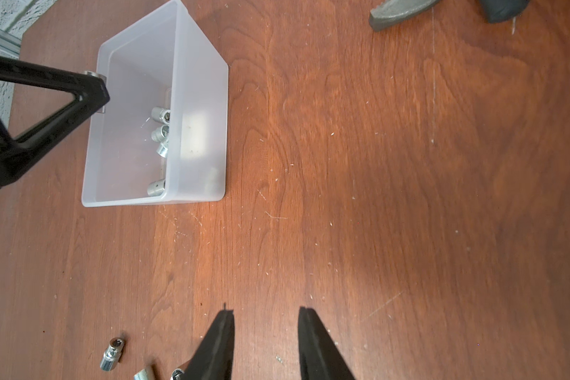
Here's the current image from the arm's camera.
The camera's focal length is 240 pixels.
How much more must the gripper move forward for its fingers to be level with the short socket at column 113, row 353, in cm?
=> 9.1
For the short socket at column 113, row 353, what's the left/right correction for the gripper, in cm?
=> 16.5 to the left
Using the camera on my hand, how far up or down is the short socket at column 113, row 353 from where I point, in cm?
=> 17.2 down
